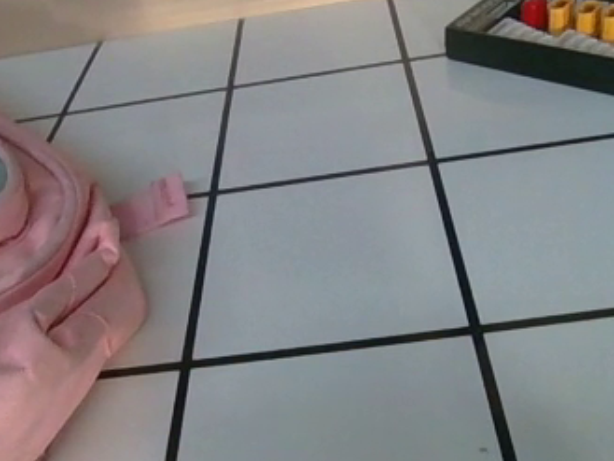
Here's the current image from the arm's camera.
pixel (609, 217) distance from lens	0.280 metres.
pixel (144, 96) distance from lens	0.424 metres.
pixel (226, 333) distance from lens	0.268 metres.
